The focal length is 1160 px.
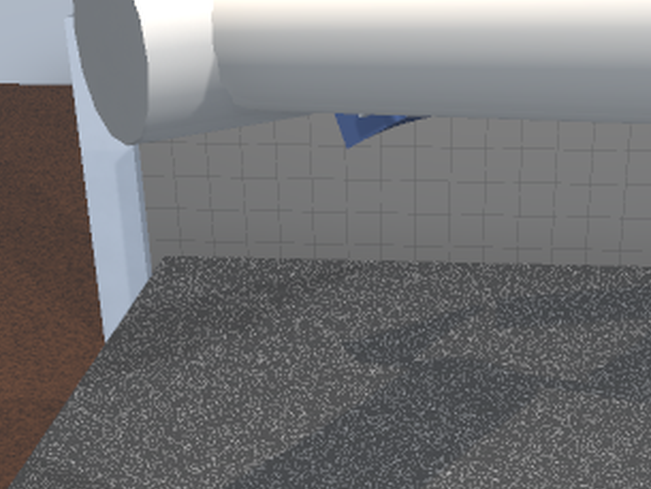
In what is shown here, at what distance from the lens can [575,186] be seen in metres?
0.866

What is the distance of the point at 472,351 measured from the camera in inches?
29.70

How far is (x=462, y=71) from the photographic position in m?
0.374

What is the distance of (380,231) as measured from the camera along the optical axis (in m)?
0.898

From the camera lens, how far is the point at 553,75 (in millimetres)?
356

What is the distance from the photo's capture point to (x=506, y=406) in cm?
68.4

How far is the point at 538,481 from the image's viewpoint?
606mm

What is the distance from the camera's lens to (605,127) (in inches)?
33.33

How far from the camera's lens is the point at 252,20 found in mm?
417
